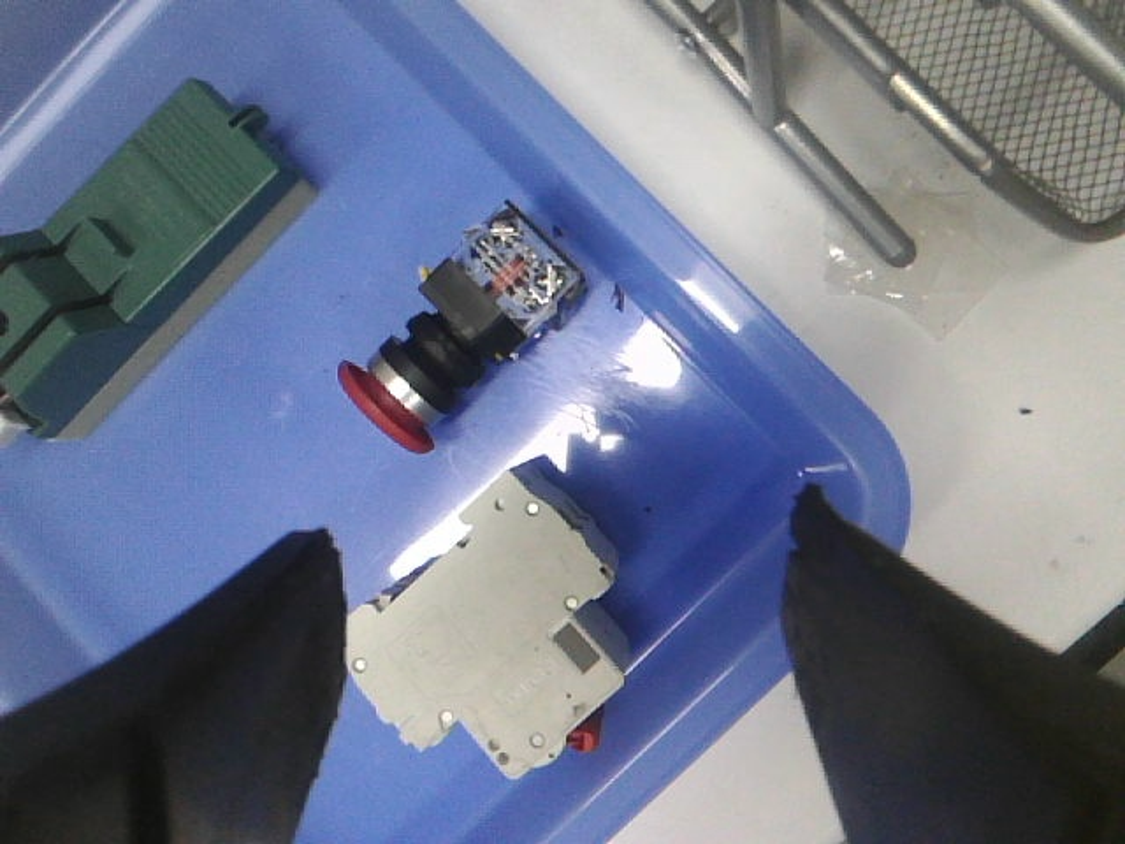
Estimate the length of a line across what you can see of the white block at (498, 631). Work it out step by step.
True size ≈ 6.1 cm
Opposite edges: (433, 561), (581, 721)
Apparent size = √((581 - 433)² + (721 - 561)²) = 218 px
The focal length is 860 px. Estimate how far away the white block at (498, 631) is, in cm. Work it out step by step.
Depth = focal length · true size / apparent size = 860 · 6.1 / 218 = 24.1 cm
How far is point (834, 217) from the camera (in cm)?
27.7
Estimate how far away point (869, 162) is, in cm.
27.6
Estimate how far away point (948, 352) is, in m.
0.268
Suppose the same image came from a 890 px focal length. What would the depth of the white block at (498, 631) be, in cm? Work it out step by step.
Depth = focal length · true size / apparent size = 890 · 6.1 / 218 = 24.9 cm
